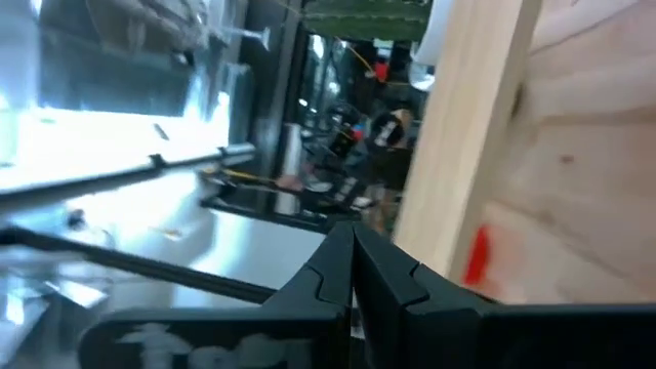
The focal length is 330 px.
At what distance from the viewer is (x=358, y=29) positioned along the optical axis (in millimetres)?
634

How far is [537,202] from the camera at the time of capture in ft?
1.252

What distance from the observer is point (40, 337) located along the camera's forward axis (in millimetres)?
2665

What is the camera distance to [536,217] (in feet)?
1.241

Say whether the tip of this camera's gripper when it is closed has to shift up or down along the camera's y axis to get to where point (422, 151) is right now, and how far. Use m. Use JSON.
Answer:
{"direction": "up", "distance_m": 0.054}

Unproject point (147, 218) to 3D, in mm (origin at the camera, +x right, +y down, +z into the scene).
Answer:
(-1792, 343, 3306)

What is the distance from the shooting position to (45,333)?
8.767ft

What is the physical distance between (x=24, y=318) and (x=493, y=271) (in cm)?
328.0

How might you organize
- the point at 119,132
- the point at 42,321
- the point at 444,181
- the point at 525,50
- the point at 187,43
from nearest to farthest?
the point at 525,50
the point at 444,181
the point at 42,321
the point at 119,132
the point at 187,43

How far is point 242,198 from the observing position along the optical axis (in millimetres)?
4010

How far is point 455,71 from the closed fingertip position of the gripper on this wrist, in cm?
24.0

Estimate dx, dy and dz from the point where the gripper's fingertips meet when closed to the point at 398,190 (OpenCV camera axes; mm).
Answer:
(147, -6, 632)

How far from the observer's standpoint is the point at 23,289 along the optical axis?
2.433m

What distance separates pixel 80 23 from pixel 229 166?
2035 millimetres

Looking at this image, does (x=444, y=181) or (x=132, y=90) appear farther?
(x=132, y=90)

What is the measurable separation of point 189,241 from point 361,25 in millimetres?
3510

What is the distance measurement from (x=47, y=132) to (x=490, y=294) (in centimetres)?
328.7

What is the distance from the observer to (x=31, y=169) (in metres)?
2.547

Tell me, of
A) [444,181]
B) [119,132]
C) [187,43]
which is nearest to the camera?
[444,181]

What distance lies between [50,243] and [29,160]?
1949 mm

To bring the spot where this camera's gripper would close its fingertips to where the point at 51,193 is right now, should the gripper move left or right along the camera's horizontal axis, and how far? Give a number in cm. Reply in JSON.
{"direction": "left", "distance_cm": 209.1}

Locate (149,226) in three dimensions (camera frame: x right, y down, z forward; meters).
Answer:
(-1.779, 0.416, 3.321)

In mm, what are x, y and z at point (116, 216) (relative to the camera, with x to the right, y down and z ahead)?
(-1966, 302, 3091)

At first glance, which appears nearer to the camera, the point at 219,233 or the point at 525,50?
the point at 525,50

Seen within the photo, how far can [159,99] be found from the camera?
3.465 meters

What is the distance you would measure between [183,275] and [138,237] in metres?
2.706
